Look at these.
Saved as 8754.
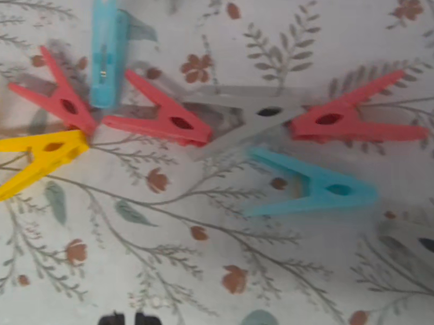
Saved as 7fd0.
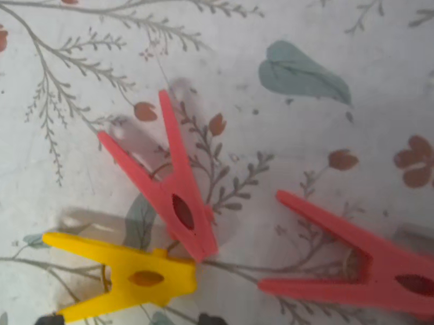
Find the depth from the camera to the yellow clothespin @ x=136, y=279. 120 millimetres from the camera.
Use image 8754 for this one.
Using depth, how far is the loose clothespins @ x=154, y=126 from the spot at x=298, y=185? approx 73 millimetres
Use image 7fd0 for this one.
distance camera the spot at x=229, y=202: The spot at x=229, y=202 sits about 133 millimetres away.
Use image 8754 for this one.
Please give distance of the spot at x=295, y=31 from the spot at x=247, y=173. Just about 75 millimetres.
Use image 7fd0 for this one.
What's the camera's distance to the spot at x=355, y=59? The camera is 139 millimetres from the spot at x=355, y=59.
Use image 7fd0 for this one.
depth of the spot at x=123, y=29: 143 millimetres, roughly.
